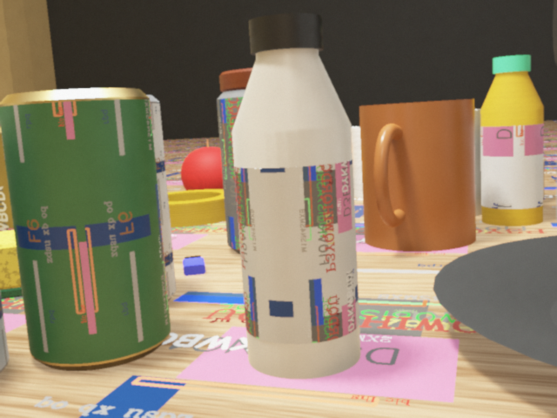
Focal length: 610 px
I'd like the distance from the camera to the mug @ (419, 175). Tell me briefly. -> The mug @ (419, 175) sits about 17.4 inches away.
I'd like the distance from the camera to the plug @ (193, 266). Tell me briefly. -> The plug @ (193, 266) sits about 16.6 inches away.
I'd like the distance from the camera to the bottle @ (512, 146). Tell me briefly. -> The bottle @ (512, 146) sits about 20.1 inches away.
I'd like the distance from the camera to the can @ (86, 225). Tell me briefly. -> The can @ (86, 225) sits about 10.1 inches away.
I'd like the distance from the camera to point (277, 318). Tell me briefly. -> Point (277, 318) sits about 9.7 inches away.
